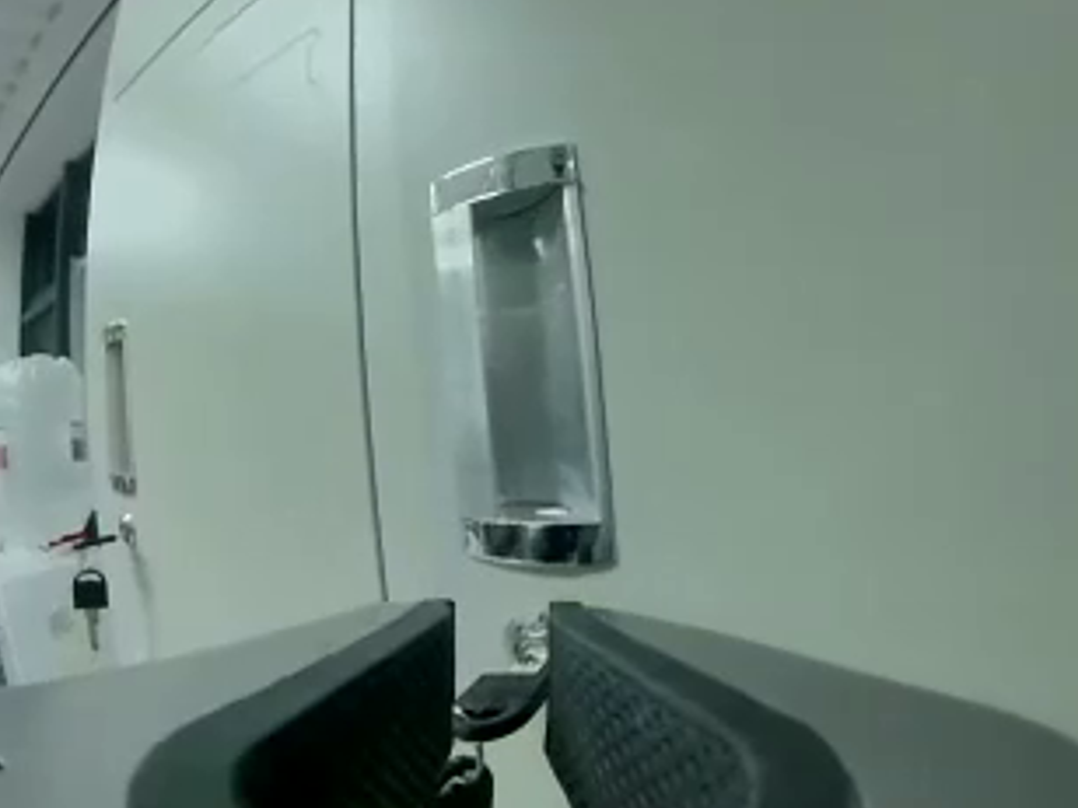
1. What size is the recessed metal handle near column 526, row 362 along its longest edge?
about 116mm
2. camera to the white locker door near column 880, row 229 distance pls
about 99mm
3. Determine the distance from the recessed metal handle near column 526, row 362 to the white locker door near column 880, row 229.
about 92mm
